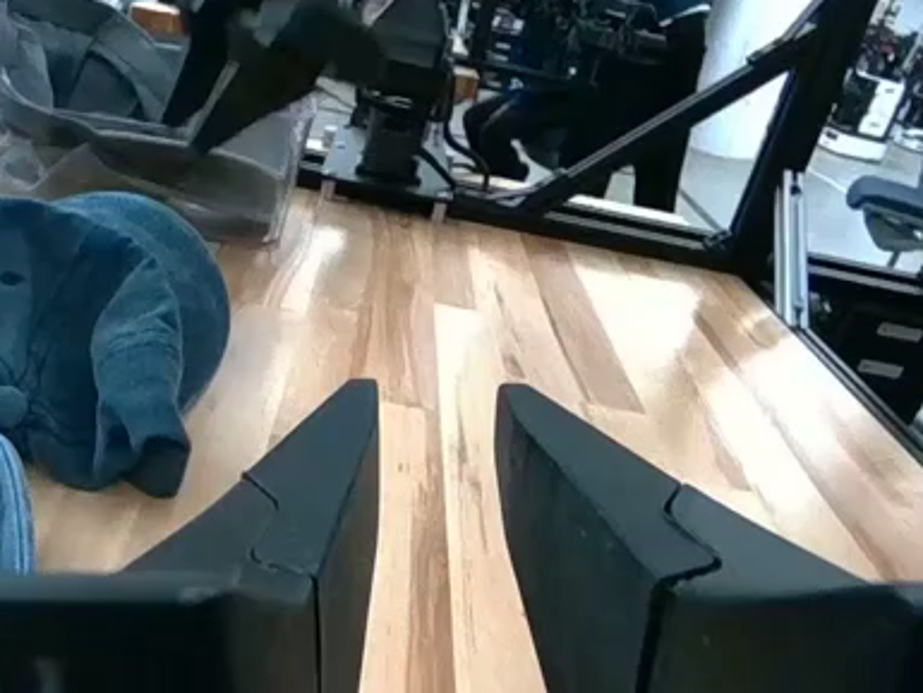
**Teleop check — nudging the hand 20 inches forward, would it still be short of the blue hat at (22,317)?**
no

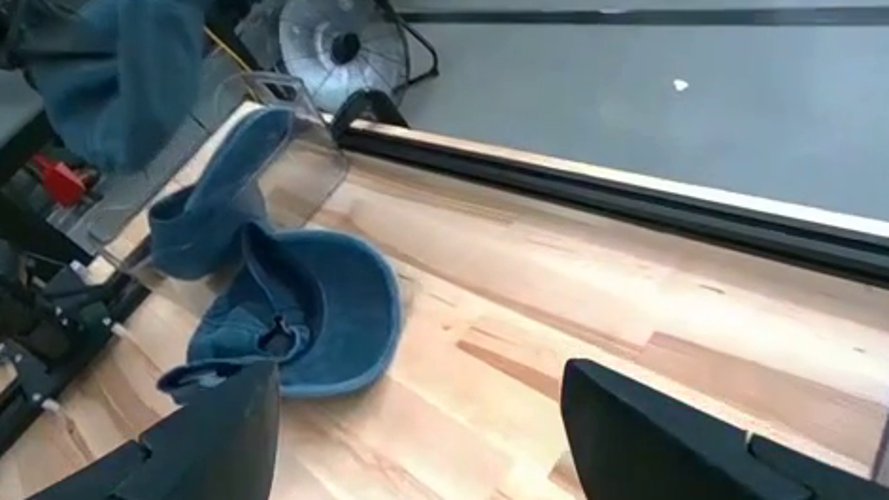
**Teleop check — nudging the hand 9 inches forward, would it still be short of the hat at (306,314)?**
yes

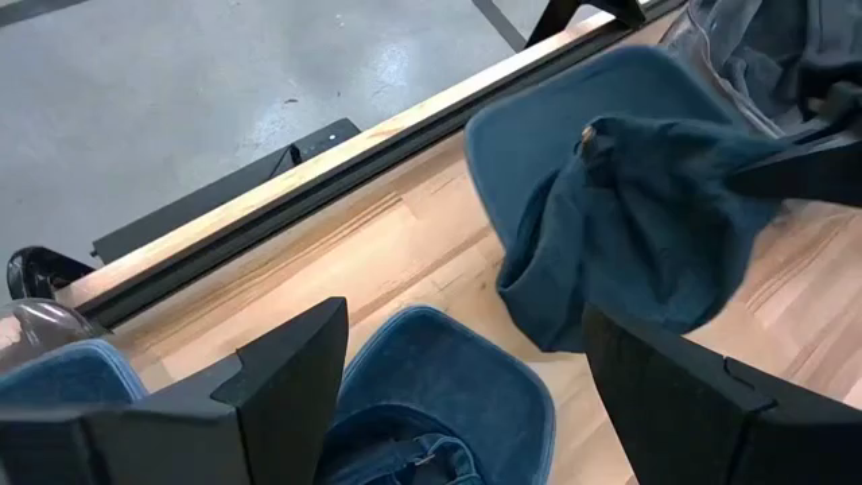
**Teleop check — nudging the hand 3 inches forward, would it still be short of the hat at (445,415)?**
yes

